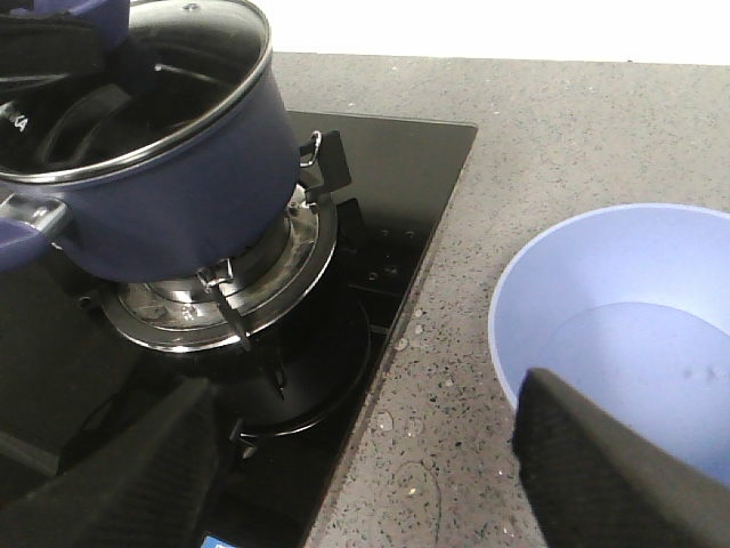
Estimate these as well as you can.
[request] Find the depth of the point at (308, 484). I need it in inches. Leave out the unit.
[reply] 11.4
[request] For the point at (137, 80) and the point at (476, 236), which is farther from the camera?
[reply] point at (476, 236)
[request] how far the point at (478, 330) from the point at (307, 298)
I need it in inches. Leave out the unit.
[reply] 4.4
[request] How far away from the viewer does the point at (478, 330) sit (inches)? Leave out the unit.
[reply] 13.2
[request] is the point at (84, 172) more distant from the lens than the point at (307, 298)
[reply] No.
[request] Estimate the distance from the camera to the point at (475, 500). I need it in inches. Leave out the unit.
[reply] 10.7
